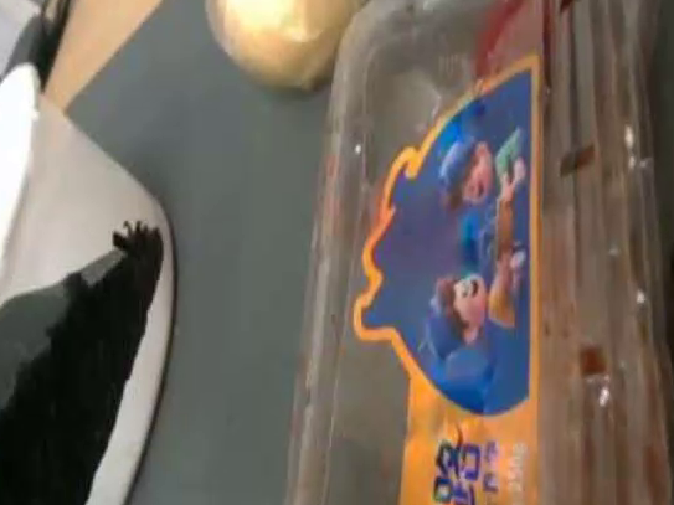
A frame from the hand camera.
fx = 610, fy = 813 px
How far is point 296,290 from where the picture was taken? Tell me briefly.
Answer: Point 296,290 sits 249 mm from the camera.
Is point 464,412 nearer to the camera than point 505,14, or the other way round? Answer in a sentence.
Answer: Of point 505,14 and point 464,412, the lower depth value goes to point 464,412.
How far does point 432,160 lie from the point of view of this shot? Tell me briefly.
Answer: In camera coordinates, point 432,160 has a depth of 161 mm.
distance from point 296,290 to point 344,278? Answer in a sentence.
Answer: Measured point to point, point 296,290 and point 344,278 are 78 mm apart.
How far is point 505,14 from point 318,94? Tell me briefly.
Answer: The estimated distance from point 318,94 to point 505,14 is 128 mm.
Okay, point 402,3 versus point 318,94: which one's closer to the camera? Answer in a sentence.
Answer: Of point 402,3 and point 318,94, nearest the camera position is point 402,3.
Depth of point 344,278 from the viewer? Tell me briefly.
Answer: In camera coordinates, point 344,278 has a depth of 173 mm.
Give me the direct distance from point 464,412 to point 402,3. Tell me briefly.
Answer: Going straight from point 464,412 to point 402,3 covers 108 mm.
